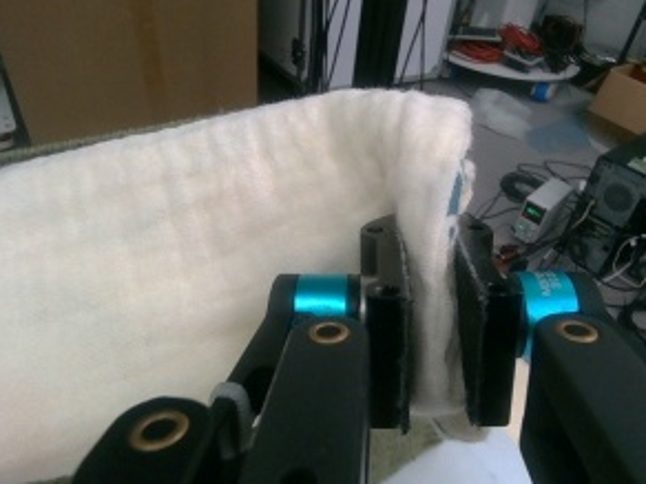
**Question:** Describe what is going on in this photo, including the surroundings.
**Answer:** A black gripper with bright blue parts is pinching the edge of a thick, cream-coloured piece of fabric. Behind it is a cluttered workspace with cardboard, tangled cables and electronic equipment on a grey floor.

**Question:** Determine whether the point at column 594, row 255 or the towel seen at column 149, row 317 is closer to the camera.
**Answer:** towel seen at column 149, row 317

**Question:** From the camera, how far is the point at column 472, row 242, in millimeters? Number only.
**Answer:** 93

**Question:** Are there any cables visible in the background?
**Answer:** Yes, on the right side.

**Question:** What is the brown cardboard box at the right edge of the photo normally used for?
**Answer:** Storing or shipping things.

